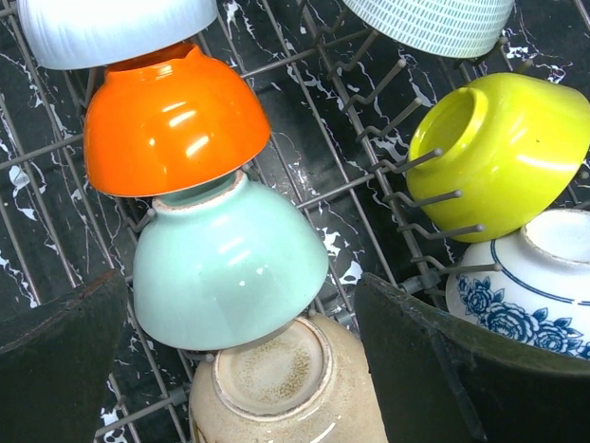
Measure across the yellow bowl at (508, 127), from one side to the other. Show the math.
Real span ≈ 8.7 cm
Opposite edges: (452, 92), (547, 206)
Span in pixels = √((547 - 452)² + (206 - 92)²) = 148 px
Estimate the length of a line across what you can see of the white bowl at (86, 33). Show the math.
Real span ≈ 8.6 cm
Opposite edges: (26, 34), (194, 34)
Span in pixels = 194 - 26 = 168 px
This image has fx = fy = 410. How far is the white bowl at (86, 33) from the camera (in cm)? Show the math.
Distance = focal length · real span / span in pixels = 410 · 8.6 / 168 = 21.0 cm
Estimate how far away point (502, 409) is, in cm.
6.5
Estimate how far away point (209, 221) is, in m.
0.205
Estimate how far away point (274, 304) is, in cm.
20.5
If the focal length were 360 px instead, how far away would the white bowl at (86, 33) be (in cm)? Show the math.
Distance = focal length · real span / span in pixels = 360 · 8.6 / 168 = 18.4 cm
